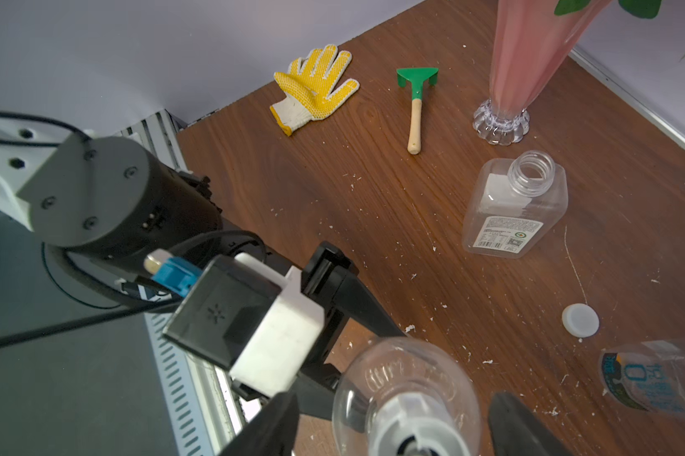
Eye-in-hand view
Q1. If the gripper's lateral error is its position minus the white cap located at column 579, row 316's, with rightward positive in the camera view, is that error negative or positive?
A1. negative

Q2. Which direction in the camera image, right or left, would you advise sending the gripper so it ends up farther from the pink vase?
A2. left

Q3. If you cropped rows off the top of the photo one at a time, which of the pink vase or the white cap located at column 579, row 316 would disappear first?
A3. the pink vase

